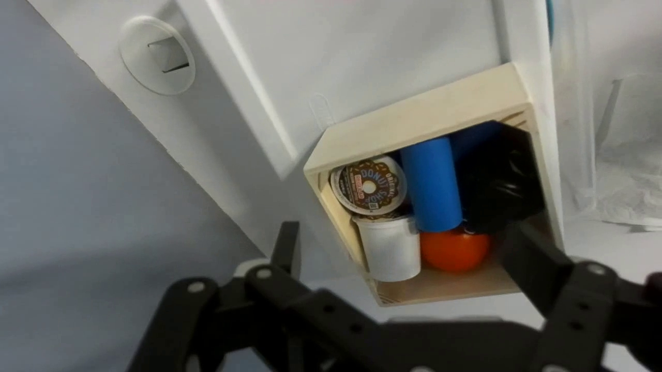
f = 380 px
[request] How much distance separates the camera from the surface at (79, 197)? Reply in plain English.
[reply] About 349 millimetres.
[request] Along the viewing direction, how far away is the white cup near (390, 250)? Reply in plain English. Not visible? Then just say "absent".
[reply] Depth: 252 millimetres.
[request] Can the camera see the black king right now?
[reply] no
